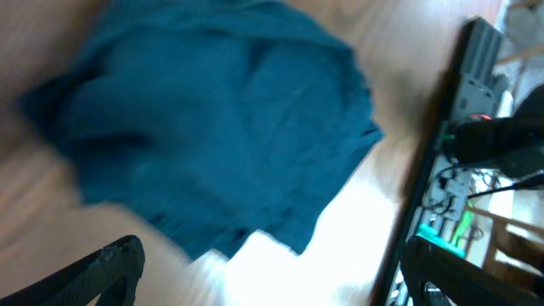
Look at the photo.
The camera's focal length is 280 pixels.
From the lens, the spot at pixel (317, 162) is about 33.6 cm away.
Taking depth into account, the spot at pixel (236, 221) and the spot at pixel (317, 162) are 11.8 cm apart.
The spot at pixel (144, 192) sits 25.9 cm from the camera.
